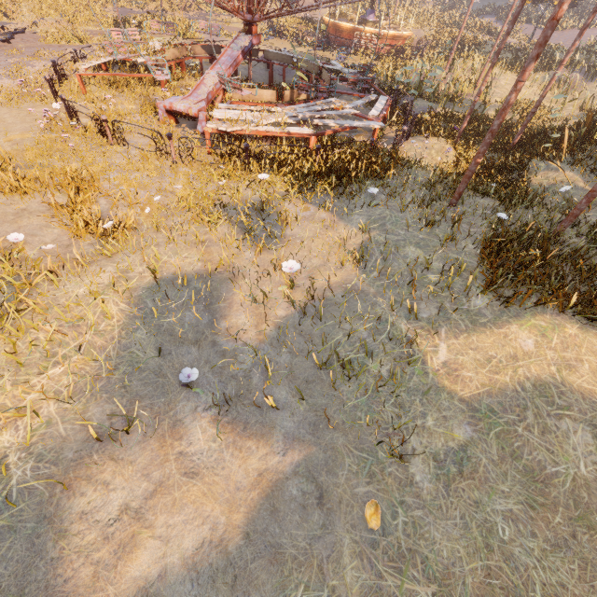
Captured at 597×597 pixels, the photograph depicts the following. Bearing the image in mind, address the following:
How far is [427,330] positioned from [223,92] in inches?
444

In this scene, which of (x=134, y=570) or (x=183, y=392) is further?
(x=183, y=392)

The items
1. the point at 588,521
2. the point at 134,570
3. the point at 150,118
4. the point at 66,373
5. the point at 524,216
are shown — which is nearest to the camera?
the point at 134,570

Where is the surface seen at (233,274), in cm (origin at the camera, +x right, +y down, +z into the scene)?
(-110, -40, 507)

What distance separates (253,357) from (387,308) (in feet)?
7.70

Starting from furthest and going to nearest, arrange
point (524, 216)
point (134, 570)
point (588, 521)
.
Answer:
point (524, 216), point (588, 521), point (134, 570)

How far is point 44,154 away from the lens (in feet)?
24.3

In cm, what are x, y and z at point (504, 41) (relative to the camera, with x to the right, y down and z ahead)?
(686, -858, 996)

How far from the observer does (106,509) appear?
297cm

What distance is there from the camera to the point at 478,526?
119 inches

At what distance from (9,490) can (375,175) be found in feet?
29.0

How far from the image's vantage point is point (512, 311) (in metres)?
4.94

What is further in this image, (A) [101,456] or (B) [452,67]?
(B) [452,67]

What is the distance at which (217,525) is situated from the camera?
117 inches

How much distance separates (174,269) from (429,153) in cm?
1083

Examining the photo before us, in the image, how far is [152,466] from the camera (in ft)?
10.8

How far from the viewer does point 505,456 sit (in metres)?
3.49

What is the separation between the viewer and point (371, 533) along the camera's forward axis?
2961 mm

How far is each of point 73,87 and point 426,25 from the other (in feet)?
118

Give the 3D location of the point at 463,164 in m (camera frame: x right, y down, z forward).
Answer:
(6.21, -5.05, 11.27)

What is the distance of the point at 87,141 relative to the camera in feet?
27.8

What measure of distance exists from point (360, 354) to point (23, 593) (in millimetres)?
3864

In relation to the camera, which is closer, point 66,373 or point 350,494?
point 350,494
